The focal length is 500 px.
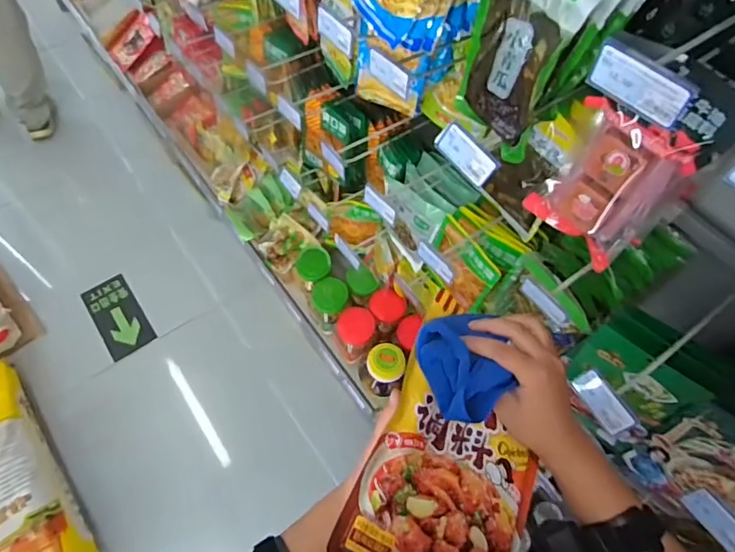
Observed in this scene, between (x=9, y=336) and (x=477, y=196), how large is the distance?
146.4 cm

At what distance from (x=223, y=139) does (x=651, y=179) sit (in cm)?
126.9

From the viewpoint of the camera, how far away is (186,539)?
1.368 metres

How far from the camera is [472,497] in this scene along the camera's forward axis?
0.447 m

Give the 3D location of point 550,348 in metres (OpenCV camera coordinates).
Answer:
(0.168, 0.066, 0.475)

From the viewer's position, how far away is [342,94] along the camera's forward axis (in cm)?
104.8

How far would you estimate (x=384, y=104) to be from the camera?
0.931 meters

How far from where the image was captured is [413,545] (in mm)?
406

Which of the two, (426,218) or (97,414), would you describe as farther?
(97,414)

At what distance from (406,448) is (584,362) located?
1.581 feet

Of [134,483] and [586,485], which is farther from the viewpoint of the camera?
[134,483]

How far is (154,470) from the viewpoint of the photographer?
1448 mm

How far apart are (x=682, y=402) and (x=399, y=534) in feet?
1.689

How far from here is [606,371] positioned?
779 mm

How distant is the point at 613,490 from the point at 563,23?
0.436 m

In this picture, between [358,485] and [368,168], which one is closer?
[358,485]

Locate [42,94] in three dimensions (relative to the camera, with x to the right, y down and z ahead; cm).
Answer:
(-130.4, -72.7, 192.6)

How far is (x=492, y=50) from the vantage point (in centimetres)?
59.9

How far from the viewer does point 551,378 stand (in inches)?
17.57

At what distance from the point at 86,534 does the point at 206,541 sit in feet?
1.012

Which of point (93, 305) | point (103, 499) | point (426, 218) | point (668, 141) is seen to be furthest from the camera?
point (93, 305)

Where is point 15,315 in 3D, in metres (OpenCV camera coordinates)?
(-1.152, 0.127, 1.581)

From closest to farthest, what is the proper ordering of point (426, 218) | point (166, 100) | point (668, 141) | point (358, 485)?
point (358, 485) < point (668, 141) < point (426, 218) < point (166, 100)
